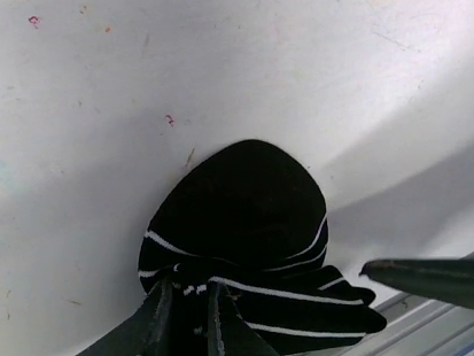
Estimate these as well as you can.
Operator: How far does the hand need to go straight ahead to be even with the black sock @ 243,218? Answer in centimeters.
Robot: 2.3 cm
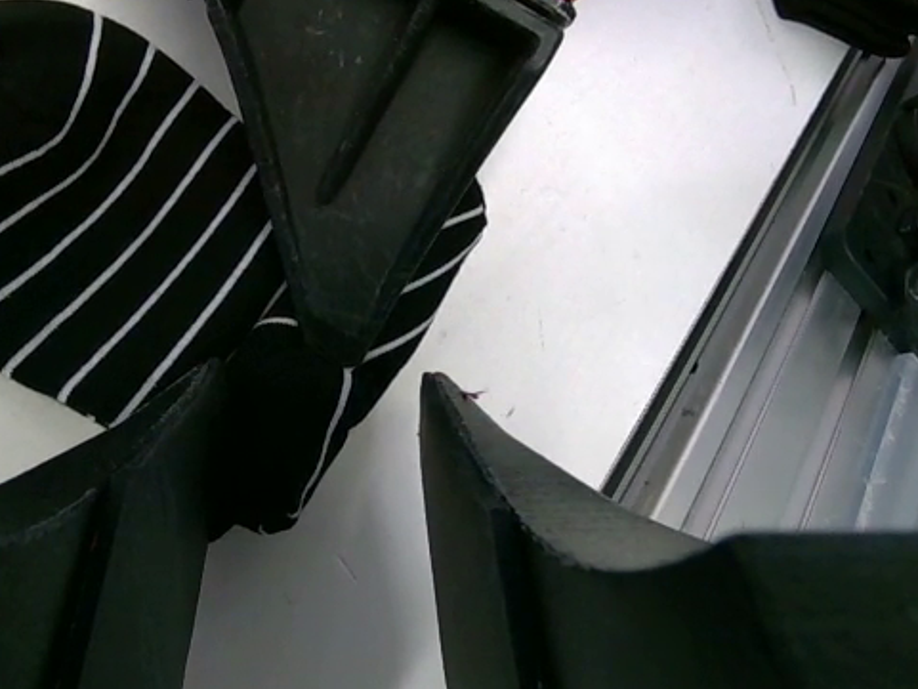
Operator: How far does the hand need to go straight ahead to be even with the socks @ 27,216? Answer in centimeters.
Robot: 3.0 cm
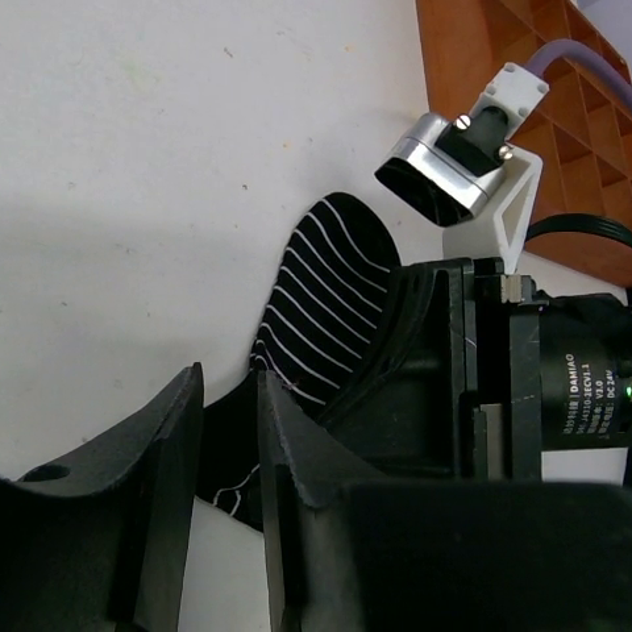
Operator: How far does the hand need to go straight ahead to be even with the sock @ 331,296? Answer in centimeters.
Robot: 9.9 cm
